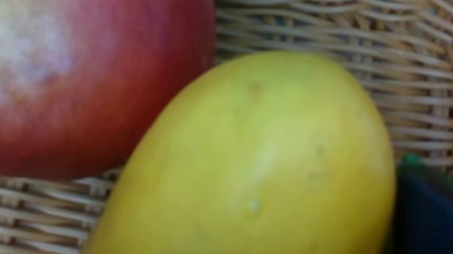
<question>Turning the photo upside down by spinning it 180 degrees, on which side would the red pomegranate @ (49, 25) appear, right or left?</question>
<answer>right</answer>
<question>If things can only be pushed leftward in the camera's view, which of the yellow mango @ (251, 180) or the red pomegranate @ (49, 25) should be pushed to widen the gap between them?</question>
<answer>the red pomegranate</answer>
